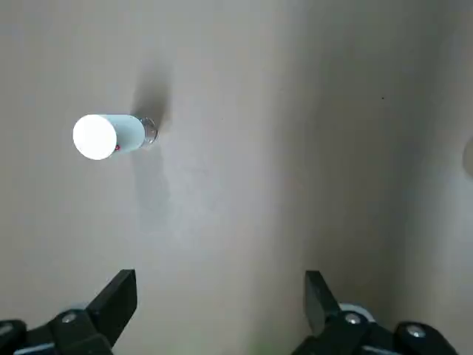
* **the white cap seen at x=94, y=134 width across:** 0.060 m
